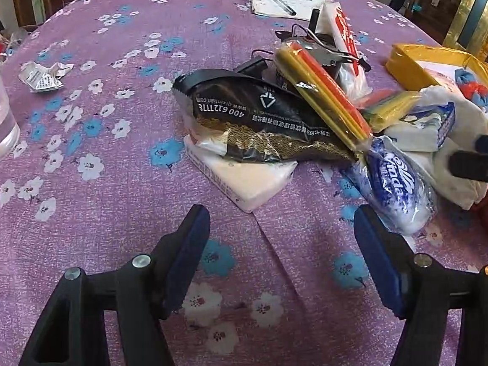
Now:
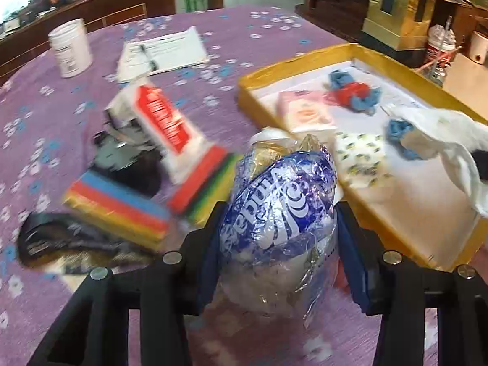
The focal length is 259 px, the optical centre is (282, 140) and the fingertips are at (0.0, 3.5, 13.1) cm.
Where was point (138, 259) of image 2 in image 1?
[338, 152]
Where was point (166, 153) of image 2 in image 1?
[348, 74]
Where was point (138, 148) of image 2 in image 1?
[338, 55]
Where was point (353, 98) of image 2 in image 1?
[474, 94]
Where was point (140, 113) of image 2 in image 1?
[337, 29]
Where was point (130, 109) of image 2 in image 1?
[327, 22]
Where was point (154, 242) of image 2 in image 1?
[354, 141]
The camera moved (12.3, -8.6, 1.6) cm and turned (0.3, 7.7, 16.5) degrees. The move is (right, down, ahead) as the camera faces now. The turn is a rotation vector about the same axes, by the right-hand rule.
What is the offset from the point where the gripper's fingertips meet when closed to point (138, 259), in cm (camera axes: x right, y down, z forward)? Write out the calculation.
In image 1: (338, 152)
Lens distortion: too large to triangulate
Depth ~ 15.7 cm
Right of the camera ~ -10.8 cm
Down from the camera ~ 8.9 cm
From the fingertips = (right, down, depth) - fingertips = (-10.8, 8.9, 15.7) - (0.0, 3.5, 13.1) = (-10.8, 5.4, 2.6) cm
Between the fingers? no
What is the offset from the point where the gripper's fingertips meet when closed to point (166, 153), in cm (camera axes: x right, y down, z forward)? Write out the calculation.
In image 1: (348, 74)
Lens distortion: too large to triangulate
Depth ~ 23.2 cm
Right of the camera ~ -11.2 cm
Down from the camera ~ 1.3 cm
From the fingertips = (right, down, depth) - fingertips = (-11.2, 1.3, 23.2) - (0.0, 3.5, 13.1) = (-11.2, -2.2, 10.1) cm
Between the fingers? no
